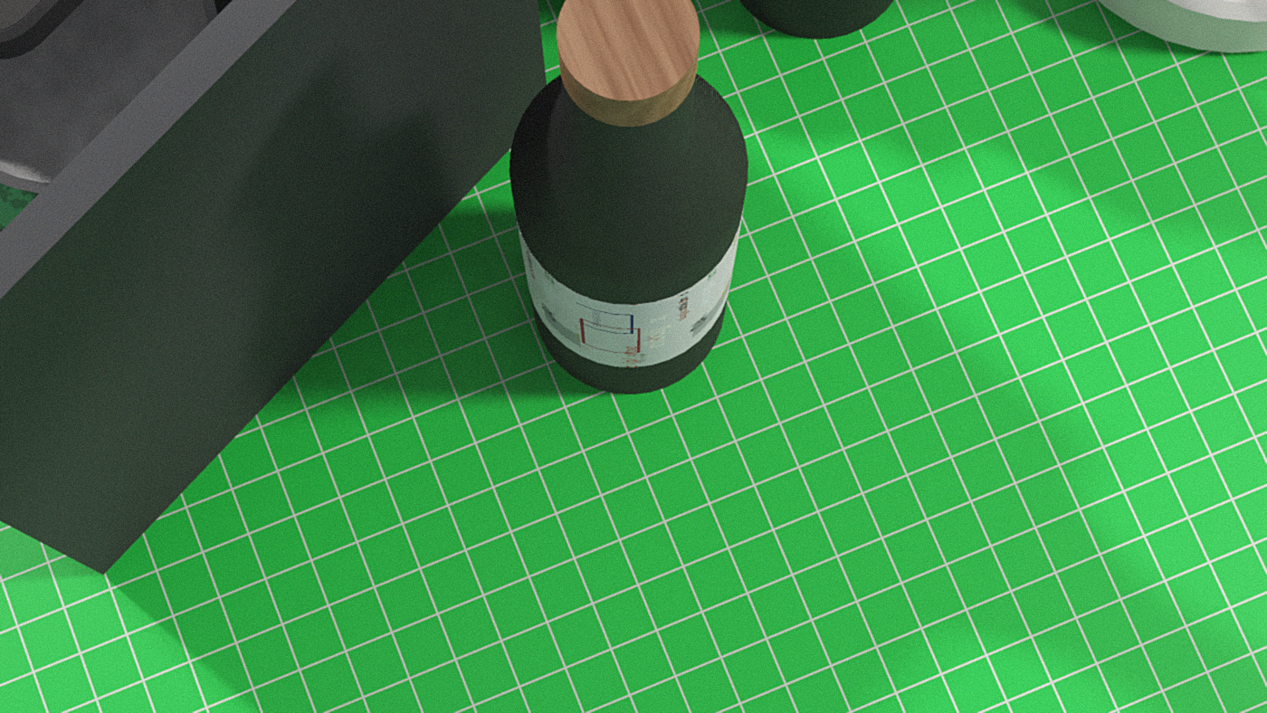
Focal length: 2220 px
the bottle at [628, 196]/point [484, 596] closer to camera ... The bottle at [628, 196].
point [79, 478]/point [761, 181] closer to camera ... Point [79, 478].
point [265, 71]/point [456, 46] closer to camera ... Point [265, 71].
point [984, 500] z distance from camera ... 67.7 centimetres.
camera-to-point [299, 299] distance ... 63.4 centimetres.
Euclidean the bottle at [628, 196]–point [456, 46] ... 9.3 centimetres.
point [79, 478] distance from point [761, 181] ... 23.4 centimetres.
